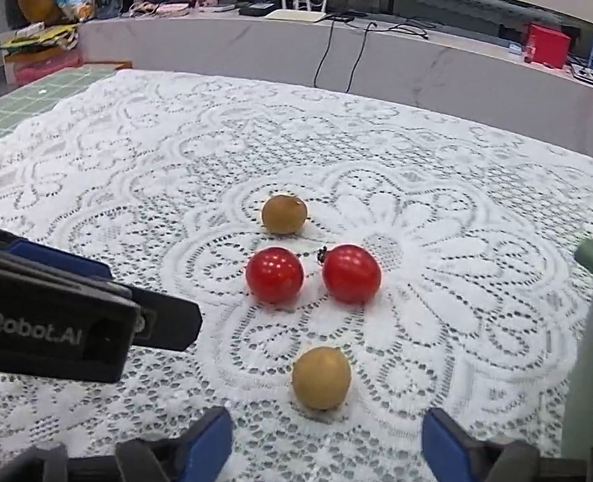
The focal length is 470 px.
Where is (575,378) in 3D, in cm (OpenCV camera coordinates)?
(9.8, 4.6, 14.2)

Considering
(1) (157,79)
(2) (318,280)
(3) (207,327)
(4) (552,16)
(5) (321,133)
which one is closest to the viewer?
(3) (207,327)

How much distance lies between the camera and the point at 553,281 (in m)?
0.278

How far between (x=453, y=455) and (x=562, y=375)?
0.155m

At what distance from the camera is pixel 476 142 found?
17.87 inches

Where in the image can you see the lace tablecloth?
(94, 179)

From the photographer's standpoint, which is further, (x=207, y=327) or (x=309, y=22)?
(x=309, y=22)

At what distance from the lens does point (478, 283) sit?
0.275 metres

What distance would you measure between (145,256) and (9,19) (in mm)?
2543

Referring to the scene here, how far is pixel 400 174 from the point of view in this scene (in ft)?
1.254

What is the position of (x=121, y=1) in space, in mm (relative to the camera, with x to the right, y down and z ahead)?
(-810, -1124, 1912)

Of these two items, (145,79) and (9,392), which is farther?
(145,79)

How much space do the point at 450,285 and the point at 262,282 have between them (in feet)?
0.363

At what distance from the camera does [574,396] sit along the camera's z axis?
139mm

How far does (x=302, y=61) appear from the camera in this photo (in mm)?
1587

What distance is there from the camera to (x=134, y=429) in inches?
7.42

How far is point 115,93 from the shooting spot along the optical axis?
1.849 feet

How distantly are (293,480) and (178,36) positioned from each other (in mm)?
1836
